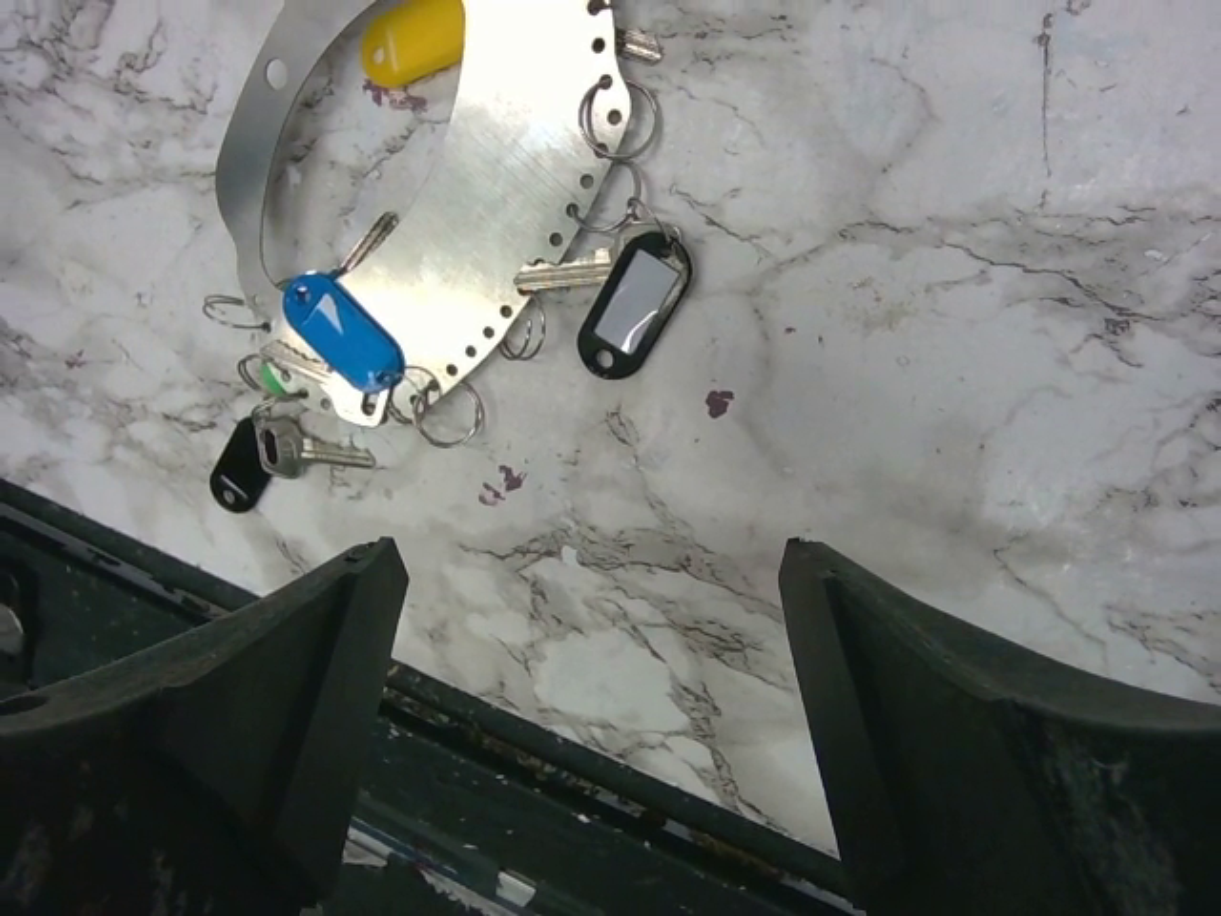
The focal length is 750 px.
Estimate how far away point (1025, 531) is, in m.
0.205
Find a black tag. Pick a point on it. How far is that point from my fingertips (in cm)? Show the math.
Where the fingertips would meet: pixel (586, 561), depth ≈ 14.9 cm
Black tag: pixel (638, 300), depth ≈ 22.4 cm
Ahead = object depth - fingertip depth = 22.4 - 14.9 = 7.5 cm
Right of the fingertips ≈ 1.2 cm
Down from the fingertips ≈ -6.8 cm
Total distance = √(ahead² + right² + down²) = √(7.5² + 1.2² + (-6.8)²) = 10.2 cm
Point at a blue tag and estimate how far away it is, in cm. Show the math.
Location: (329, 319)
Opposite edges: (293, 281), (392, 385)
Size in pixels = √((392 - 293)² + (385 - 281)²) = 144 px
Actual size ≈ 4.9 cm
Distance = focal length · actual size / size in pixels = 750 · 4.9 / 144 = 25.5 cm
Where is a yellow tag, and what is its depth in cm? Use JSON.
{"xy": [413, 39], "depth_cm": 22.9}
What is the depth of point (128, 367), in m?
0.318
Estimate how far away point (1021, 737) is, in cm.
6.2
